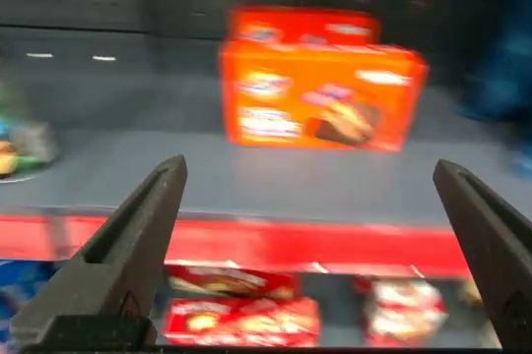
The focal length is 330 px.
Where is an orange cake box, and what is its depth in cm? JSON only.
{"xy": [253, 323], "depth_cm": 48.1}
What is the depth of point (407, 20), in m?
0.44
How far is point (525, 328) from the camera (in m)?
0.07
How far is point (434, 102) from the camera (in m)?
0.44
